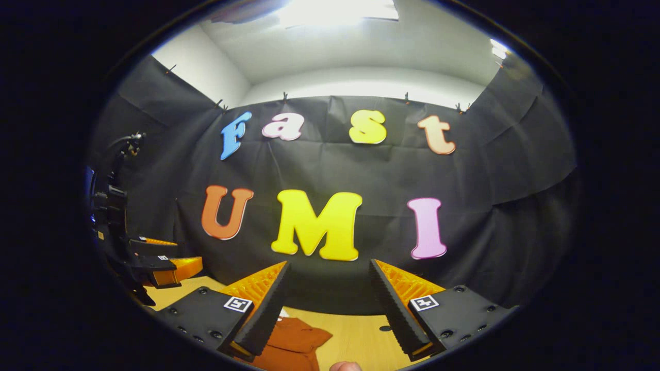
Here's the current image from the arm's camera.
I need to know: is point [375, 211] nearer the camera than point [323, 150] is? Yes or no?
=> Yes
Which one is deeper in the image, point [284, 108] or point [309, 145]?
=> point [284, 108]
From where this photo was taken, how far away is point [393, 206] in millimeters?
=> 366
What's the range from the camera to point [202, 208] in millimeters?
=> 456
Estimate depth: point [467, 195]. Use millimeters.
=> 339
